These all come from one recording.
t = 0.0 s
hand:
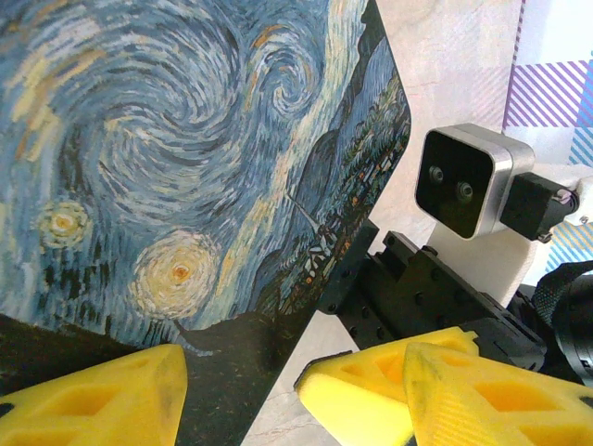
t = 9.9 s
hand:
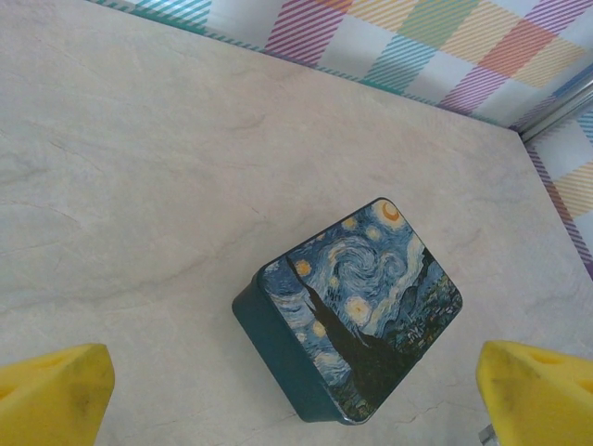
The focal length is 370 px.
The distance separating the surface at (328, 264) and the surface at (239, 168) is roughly 6.4 inches.
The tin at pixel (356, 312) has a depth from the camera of 11.1 inches.
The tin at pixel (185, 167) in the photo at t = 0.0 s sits 3.3 inches from the camera.
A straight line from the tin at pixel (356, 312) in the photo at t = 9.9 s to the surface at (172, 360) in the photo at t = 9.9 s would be 5.9 inches long.
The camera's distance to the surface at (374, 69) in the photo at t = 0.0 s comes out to 5.1 inches.
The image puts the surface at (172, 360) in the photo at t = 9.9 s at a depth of 11.1 inches.
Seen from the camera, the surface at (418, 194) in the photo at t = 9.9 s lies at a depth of 20.0 inches.
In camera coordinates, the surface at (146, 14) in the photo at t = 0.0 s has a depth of 2.8 inches.
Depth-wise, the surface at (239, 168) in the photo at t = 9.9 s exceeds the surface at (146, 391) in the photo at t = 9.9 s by 5.1 inches.
